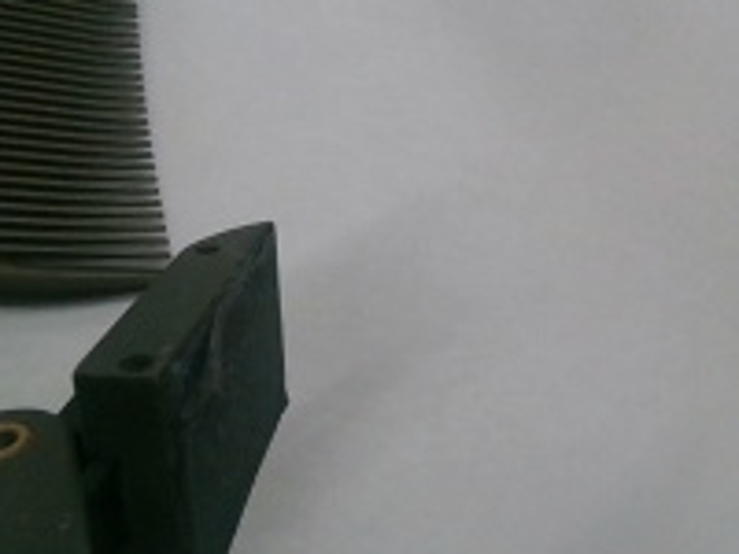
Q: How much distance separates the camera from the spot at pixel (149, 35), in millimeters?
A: 178
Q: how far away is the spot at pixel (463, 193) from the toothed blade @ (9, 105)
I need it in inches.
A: 3.8
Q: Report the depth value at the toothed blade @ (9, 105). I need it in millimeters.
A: 157
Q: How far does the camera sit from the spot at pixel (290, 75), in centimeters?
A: 18.7
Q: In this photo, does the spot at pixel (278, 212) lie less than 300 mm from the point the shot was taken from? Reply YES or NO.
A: YES.
